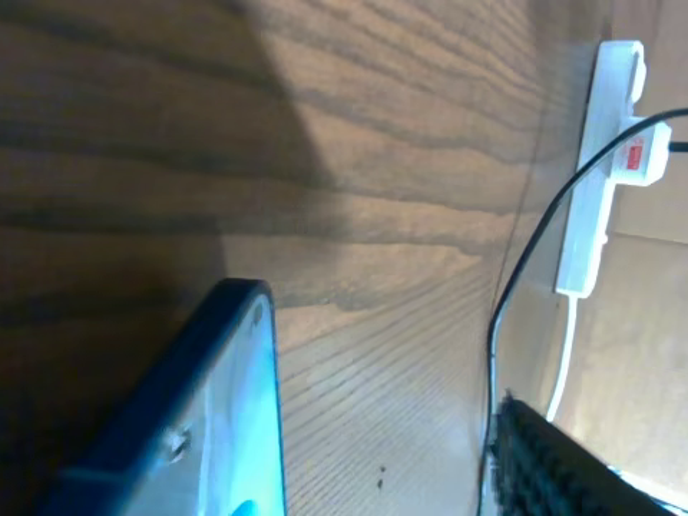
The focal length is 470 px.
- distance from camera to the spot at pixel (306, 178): 4.2 inches
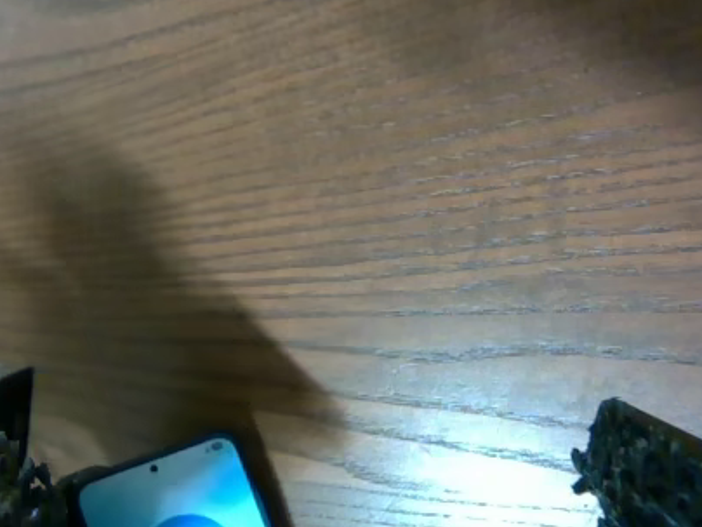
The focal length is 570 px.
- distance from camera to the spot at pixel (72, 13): 10.0 inches
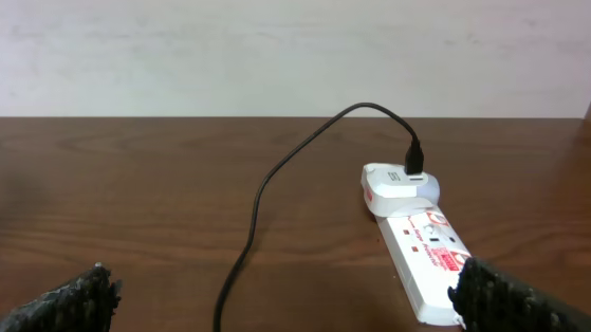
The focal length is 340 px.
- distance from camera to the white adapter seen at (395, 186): 13.1 inches
